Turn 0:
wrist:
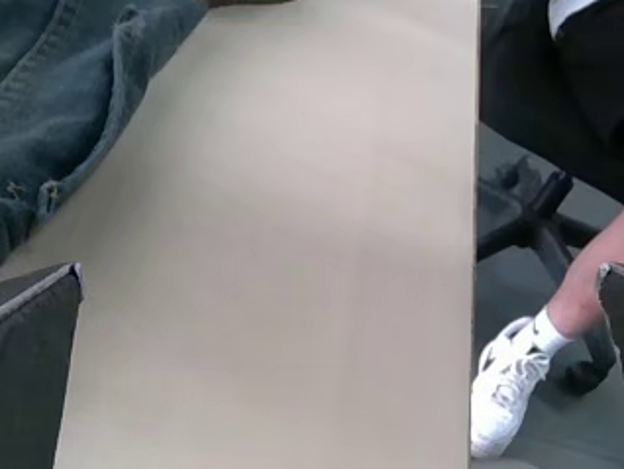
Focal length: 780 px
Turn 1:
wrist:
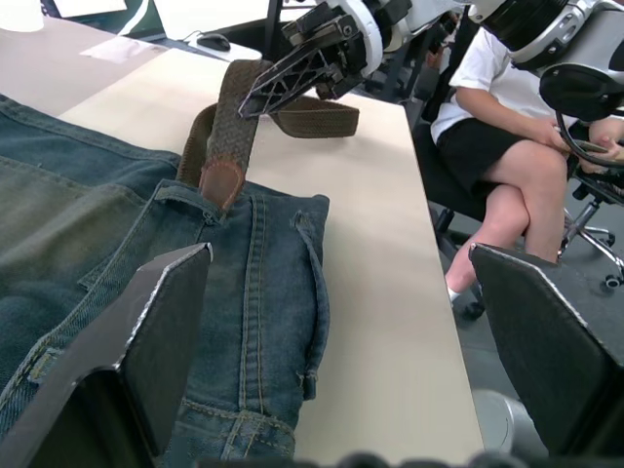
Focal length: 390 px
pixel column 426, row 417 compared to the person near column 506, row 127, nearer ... pixel column 426, row 417
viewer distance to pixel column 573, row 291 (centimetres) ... 7.0
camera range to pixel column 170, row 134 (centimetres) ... 41.6
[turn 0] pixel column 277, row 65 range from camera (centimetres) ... 42.3
